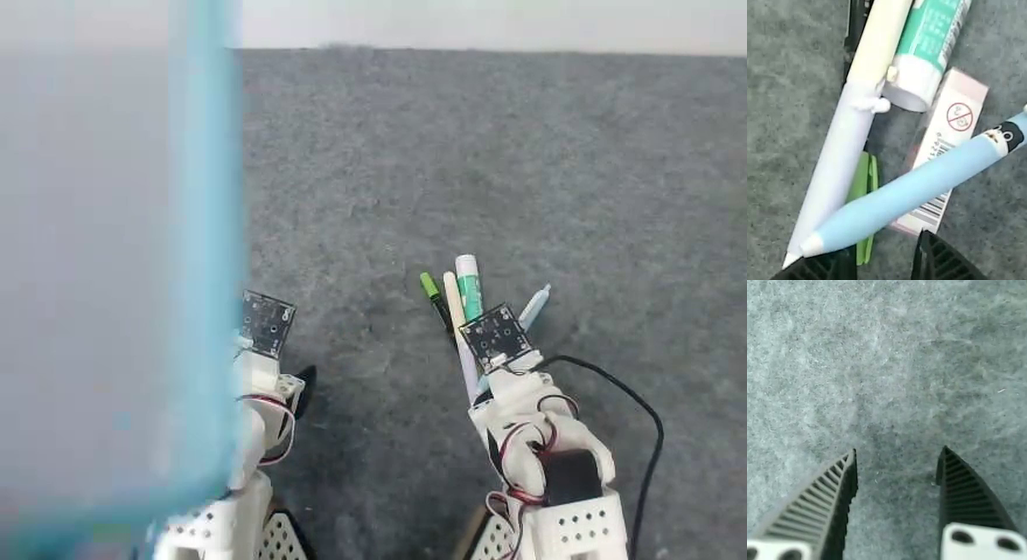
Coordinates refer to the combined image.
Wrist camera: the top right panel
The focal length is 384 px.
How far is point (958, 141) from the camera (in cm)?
12.8
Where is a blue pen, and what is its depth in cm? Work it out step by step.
Location: (965, 161)
Edge pixels: (952, 148), (969, 178)
Apparent span = √((969 − 952)² + (178 − 148)²) = 34 px
Real span ≈ 1.1 cm
Distance from the camera = focal length × real span / apparent span = 384 × 1.1 / 34 = 12.4 cm
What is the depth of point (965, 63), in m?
0.147
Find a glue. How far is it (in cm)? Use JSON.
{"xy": [936, 29], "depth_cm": 12.7}
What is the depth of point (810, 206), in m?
0.116
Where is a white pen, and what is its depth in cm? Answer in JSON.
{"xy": [846, 140], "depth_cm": 11.7}
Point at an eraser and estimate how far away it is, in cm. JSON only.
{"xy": [957, 106], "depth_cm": 12.9}
